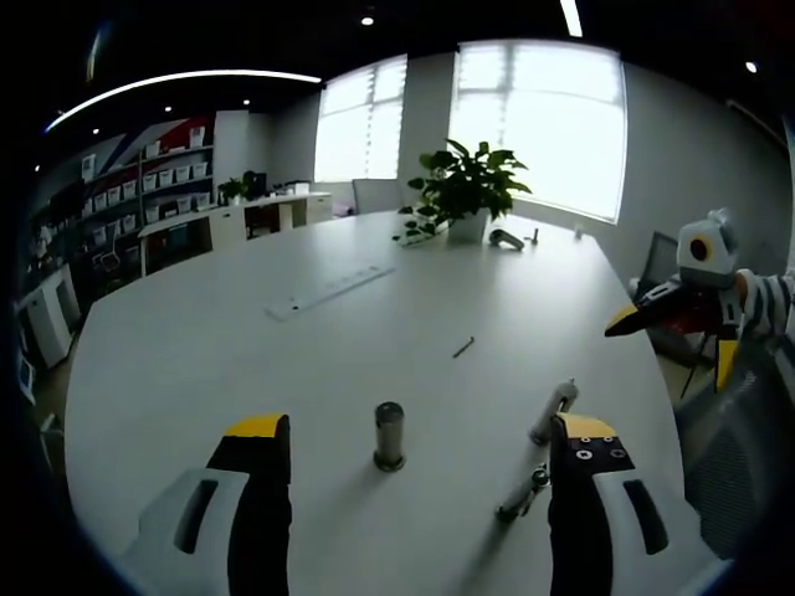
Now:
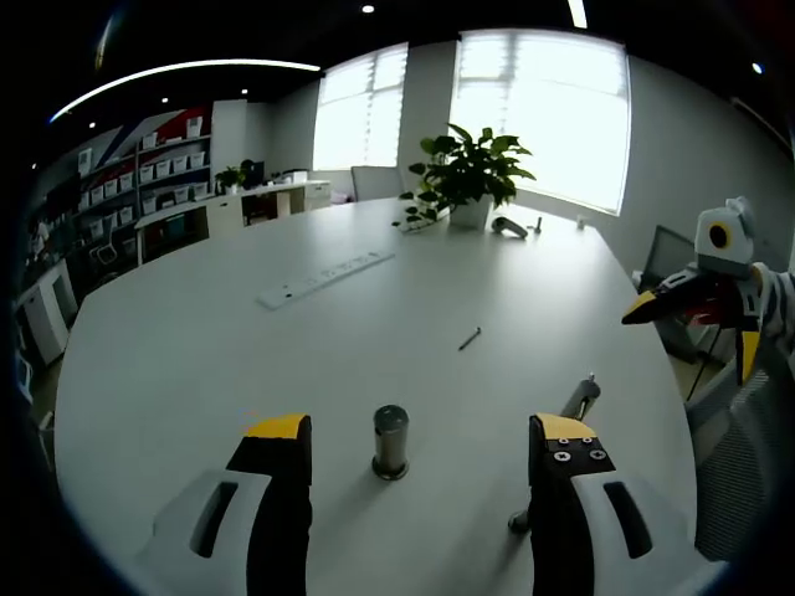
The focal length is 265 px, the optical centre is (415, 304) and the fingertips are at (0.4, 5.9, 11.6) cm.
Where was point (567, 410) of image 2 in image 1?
[547, 409]
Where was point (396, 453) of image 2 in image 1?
[395, 446]
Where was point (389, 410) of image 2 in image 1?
[387, 406]
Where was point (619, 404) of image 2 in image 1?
[605, 405]
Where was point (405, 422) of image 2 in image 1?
[401, 416]
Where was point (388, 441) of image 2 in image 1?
[387, 433]
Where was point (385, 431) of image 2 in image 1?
[385, 423]
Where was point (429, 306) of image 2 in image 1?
[426, 317]
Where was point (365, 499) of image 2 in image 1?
[365, 489]
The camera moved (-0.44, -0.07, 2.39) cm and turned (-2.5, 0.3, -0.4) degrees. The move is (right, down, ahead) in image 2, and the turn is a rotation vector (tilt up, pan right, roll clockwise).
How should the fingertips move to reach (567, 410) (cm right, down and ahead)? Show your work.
Same point in image 1: (547, 409)
Lens distortion: too large to triangulate
Estimated depth ≈ 16.6 cm
Right of the camera ≈ 11.6 cm
Down from the camera ≈ 8.1 cm
From the fingertips = (right, down, depth) - fingertips = (11.6, 8.1, 16.6) - (0.4, 5.9, 11.6) = (11.2, 2.2, 5.0) cm
Between the fingers? no
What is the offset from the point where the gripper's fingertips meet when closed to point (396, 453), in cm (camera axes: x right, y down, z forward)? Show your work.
Same point in image 1: (395, 446)
Lens distortion: significant, but it mostly cancels in the depth
Corrected for the turn = (395, 446) rotated by (2.5, -0.3, 0.4) degrees = (393, 431)
Disparity in y = 431 - 453 = -22 px
Pixels from centre = 431 - 304 = 127 px
Depth = (focal length · move down - pixels from centre · move ahead) / disparity = (265 · (-0.07) - 127 · 2.39) / (-22) = (-18.55 - 303.53) / (-22) = -322.08 / (-22) = 14.6 cm
Right of the camera ≈ -1.1 cm
Down from the camera ≈ 9.3 cm
From the fingertips = (right, down, depth) - fingertips = (-1.1, 9.3, 14.6) - (0.4, 5.9, 11.6) = (-1.5, 3.4, 3.0) cm
Between the fingers? no
